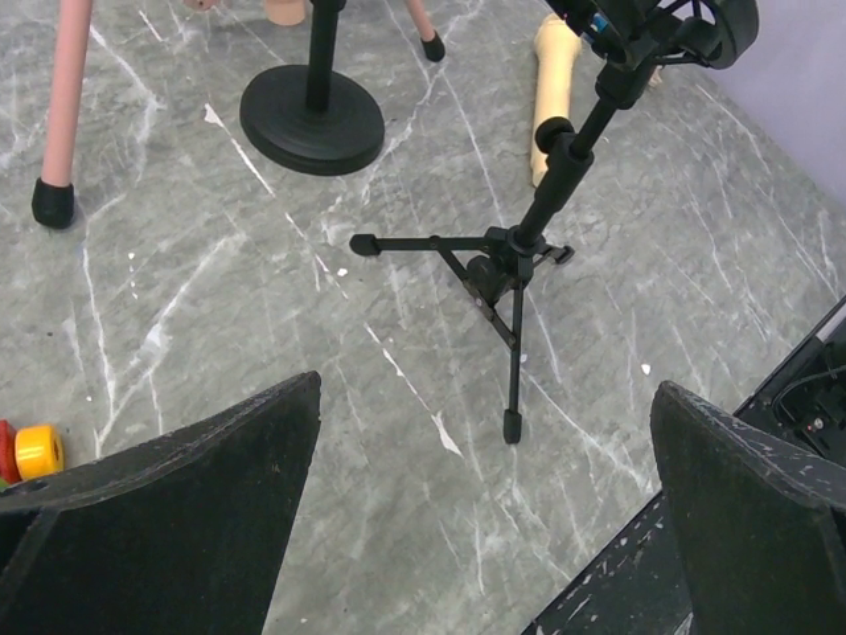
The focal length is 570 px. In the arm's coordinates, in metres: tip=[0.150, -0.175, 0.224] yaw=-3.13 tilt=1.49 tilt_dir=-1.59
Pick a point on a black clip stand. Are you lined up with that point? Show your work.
Black clip stand: at (312, 119)
Where the gripper would land, going straight down: (353, 552)
Offset right in the picture: about -0.083 m
Offset up in the picture: about 0.303 m
Picture right, in the arm's axes = (cos(yaw), sin(yaw)) = (cos(-3.13), sin(-3.13)) = (-1.000, -0.012)
Picture up, in the arm's axes = (-sin(yaw), cos(yaw)) = (0.012, -1.000)
Move = offset right * picture right + offset up * picture up = -0.083 * (-1.000, -0.012) + 0.303 * (0.012, -1.000) = (0.087, -0.302) m
Goal = tip + move = (0.150, -0.175) + (0.087, -0.302) = (0.237, -0.477) m
Distance to move = sqrt(0.087^2 + (-0.302)^2) = 0.314 m
Lined up (within 0.02 m)? 0.314 >= 0.02, so no
